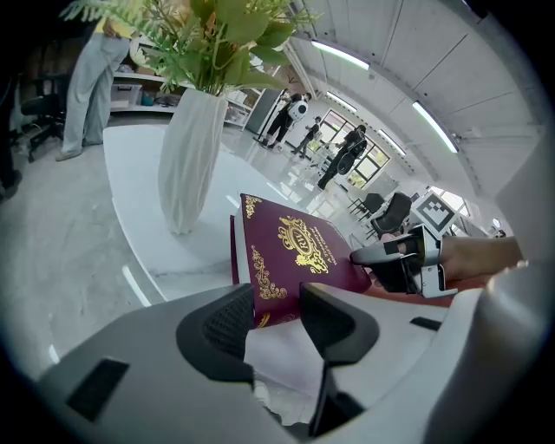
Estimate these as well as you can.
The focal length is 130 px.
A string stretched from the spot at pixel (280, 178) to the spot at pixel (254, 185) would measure 165 centimeters.
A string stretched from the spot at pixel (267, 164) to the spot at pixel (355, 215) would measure 285 centimeters.
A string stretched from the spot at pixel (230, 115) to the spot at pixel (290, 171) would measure 176 centimeters.
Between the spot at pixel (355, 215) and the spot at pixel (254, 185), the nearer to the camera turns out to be the spot at pixel (254, 185).
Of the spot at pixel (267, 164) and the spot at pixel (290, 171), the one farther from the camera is the spot at pixel (290, 171).
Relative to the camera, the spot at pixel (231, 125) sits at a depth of 287 centimeters.
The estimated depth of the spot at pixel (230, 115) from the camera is 225 centimeters.
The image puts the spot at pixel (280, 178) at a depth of 203 centimeters.
